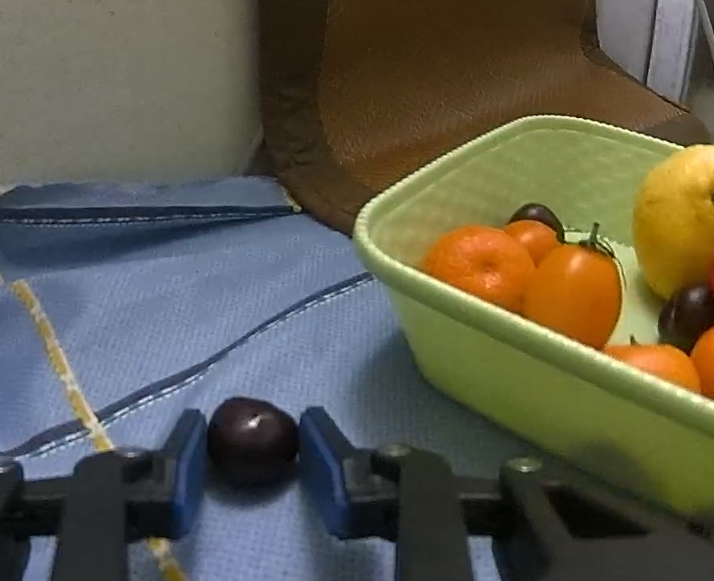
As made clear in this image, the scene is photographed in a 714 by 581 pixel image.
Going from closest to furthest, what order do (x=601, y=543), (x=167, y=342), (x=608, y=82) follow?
(x=601, y=543) → (x=167, y=342) → (x=608, y=82)

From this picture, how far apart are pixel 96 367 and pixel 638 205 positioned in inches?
8.35

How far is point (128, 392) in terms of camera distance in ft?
0.59

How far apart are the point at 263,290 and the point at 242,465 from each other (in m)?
0.10

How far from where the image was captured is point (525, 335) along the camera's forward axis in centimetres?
12.9

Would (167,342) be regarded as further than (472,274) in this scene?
Yes

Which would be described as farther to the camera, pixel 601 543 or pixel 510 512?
pixel 510 512

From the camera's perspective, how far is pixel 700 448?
0.12 m

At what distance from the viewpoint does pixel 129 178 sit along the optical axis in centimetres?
27.7

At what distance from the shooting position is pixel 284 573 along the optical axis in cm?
13.2

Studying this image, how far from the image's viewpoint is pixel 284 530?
14.3 cm

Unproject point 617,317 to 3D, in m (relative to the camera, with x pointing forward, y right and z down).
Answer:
(0.164, 0.077, 0.008)

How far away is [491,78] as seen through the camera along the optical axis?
1.282 feet

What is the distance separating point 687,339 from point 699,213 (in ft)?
0.15

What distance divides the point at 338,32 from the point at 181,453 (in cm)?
25.2

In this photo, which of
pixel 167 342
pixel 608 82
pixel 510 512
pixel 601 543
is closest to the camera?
pixel 601 543

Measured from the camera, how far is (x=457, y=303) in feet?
0.46

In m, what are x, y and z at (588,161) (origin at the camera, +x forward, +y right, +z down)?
(0.257, 0.108, -0.058)

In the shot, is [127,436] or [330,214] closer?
[127,436]

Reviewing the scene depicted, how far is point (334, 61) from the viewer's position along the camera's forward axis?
12.09 inches

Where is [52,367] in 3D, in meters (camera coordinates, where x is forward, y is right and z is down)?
(0.182, -0.102, 0.027)

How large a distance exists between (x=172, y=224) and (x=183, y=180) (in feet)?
0.13

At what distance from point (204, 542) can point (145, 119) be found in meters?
0.21
